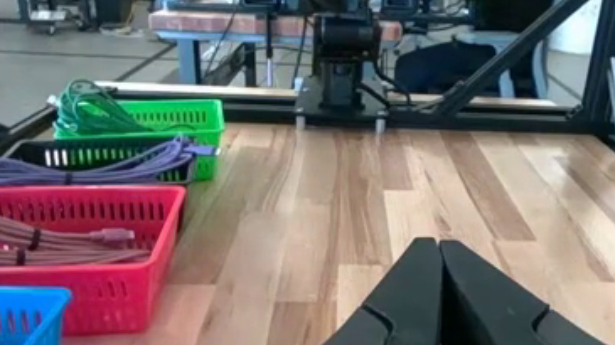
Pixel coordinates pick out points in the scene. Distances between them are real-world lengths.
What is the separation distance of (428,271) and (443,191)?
495 millimetres

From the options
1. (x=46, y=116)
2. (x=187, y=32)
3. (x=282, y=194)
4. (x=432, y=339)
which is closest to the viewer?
(x=432, y=339)

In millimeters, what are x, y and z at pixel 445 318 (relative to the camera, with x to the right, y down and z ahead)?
(22, 23, 84)

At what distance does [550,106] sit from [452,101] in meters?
0.169

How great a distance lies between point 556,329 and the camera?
0.065 m

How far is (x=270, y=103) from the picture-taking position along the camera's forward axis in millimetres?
814

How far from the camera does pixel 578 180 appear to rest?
598mm

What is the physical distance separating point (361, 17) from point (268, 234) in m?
0.349

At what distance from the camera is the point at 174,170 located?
0.513 meters

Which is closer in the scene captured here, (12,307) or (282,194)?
(12,307)

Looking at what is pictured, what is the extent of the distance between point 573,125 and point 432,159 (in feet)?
0.909

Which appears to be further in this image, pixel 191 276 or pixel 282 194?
pixel 282 194

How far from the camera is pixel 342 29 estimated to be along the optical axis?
711 millimetres

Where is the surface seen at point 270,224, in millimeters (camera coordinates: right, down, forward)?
(-31, 46, 495)

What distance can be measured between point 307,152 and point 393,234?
0.224 metres

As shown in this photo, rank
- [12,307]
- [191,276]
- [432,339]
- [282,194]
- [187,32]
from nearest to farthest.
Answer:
[432,339]
[12,307]
[191,276]
[282,194]
[187,32]

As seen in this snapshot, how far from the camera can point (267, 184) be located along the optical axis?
0.581 metres

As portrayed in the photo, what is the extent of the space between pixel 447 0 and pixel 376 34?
5.523 feet

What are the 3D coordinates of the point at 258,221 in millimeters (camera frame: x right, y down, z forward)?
(-42, 44, 502)

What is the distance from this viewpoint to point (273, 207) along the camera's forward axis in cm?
52.8

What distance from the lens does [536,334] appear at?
6.4cm

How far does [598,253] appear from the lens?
0.445 metres

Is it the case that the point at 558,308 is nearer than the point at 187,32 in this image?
Yes
